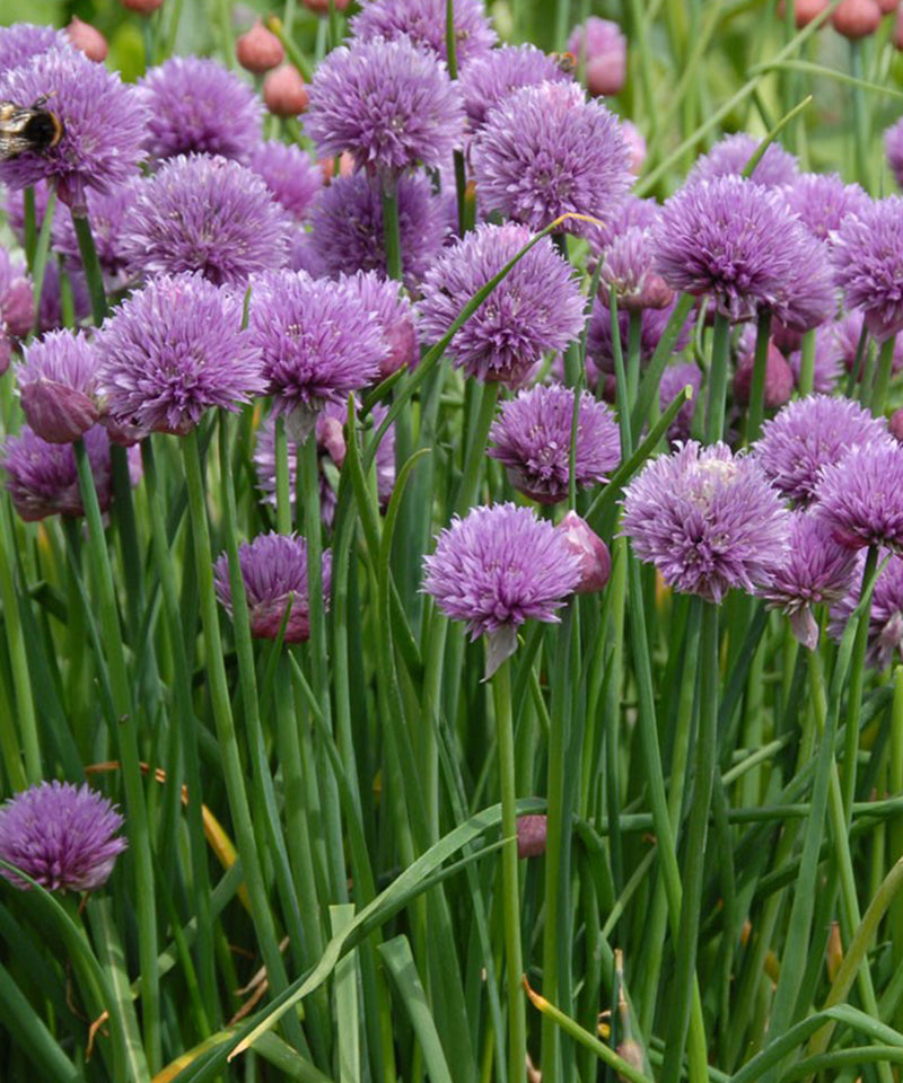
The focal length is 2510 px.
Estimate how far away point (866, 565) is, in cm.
51.6
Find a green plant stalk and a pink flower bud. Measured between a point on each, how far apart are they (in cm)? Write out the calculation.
Green plant stalk: pixel (126, 760), depth ~ 54.3 cm
Pink flower bud: pixel (586, 553), depth ~ 48.5 cm
Difference across the image ~ 10.6 cm
Depth difference = 54.3 - 48.5 = 5.8 cm
Distance = sqrt(difference across the image**2 + depth difference**2) = sqrt(10.6**2 + 5.8**2) = 12.1 cm
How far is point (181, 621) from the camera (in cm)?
56.8
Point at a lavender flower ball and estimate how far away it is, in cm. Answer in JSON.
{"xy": [743, 253], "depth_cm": 53.6}
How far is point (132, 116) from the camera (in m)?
0.575
